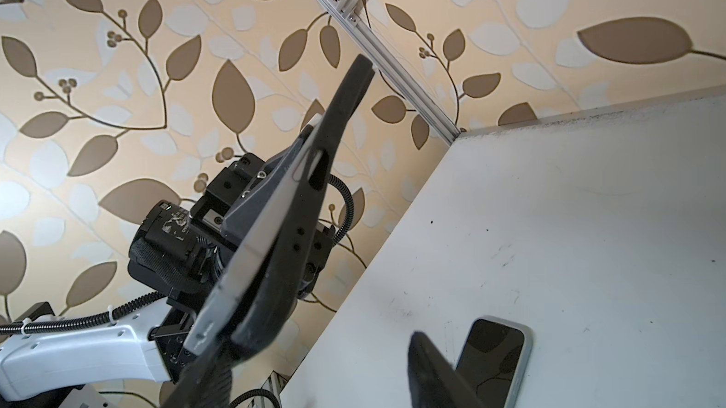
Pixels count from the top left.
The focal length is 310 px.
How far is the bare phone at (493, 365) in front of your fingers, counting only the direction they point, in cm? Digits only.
16
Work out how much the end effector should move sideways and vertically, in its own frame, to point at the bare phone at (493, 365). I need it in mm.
right by 202, down by 256
